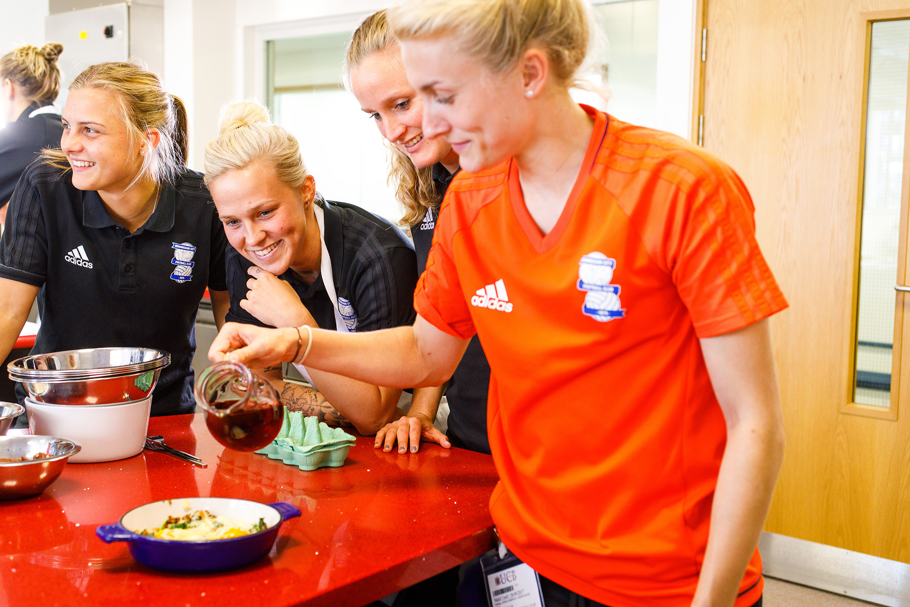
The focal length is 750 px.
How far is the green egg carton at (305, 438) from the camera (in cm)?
139.0
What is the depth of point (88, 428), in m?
1.354
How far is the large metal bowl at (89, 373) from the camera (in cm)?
133.0
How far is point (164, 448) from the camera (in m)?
1.446
